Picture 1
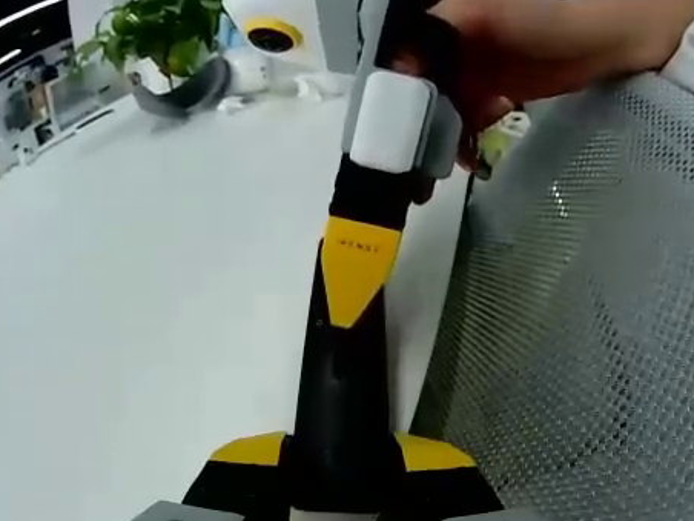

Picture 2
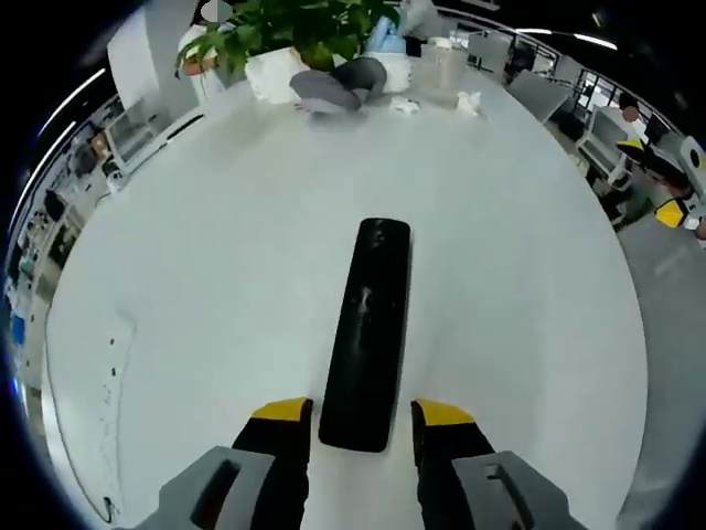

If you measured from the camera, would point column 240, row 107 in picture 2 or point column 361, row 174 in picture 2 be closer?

point column 361, row 174 in picture 2

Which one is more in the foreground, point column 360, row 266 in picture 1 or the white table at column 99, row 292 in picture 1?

point column 360, row 266 in picture 1

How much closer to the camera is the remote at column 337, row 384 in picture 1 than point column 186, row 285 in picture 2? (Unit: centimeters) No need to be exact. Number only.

5

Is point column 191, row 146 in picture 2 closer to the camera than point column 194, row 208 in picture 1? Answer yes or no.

no

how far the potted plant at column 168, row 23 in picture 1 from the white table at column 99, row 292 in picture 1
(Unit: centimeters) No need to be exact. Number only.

50

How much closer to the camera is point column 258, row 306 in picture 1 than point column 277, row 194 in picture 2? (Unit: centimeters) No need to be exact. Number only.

3

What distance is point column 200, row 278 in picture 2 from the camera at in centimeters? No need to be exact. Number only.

16

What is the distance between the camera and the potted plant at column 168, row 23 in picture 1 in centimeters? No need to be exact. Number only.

39

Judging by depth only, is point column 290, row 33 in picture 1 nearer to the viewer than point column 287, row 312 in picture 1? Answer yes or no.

yes

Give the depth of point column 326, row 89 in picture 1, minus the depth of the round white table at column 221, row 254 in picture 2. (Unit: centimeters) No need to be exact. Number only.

29

